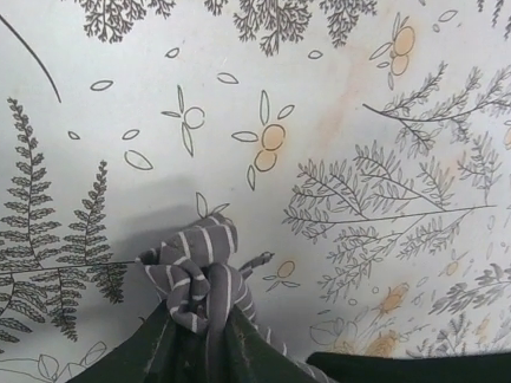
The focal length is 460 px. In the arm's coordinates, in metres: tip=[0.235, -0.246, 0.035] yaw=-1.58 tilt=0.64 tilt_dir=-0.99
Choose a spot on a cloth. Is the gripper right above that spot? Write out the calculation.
Cloth: at (188, 271)
Where the gripper would land: (172, 284)
Offset right in the picture ~ -0.004 m
Offset up in the picture ~ 0.017 m
Picture right, in the arm's axes = (cos(yaw), sin(yaw)) = (cos(-1.58), sin(-1.58)) = (-0.009, -1.000)
Picture up, in the arm's axes = (-sin(yaw), cos(yaw)) = (1.000, -0.009)
Move = offset right * picture right + offset up * picture up = -0.004 * (-0.009, -1.000) + 0.017 * (1.000, -0.009) = (0.017, 0.004) m
Target = tip + move = (0.235, -0.246) + (0.017, 0.004) = (0.252, -0.242) m
Distance to move = sqrt(0.017**2 + 0.004**2) = 0.017 m
Lined up (within 0.02 m)? 0.017 < 0.02, so yes
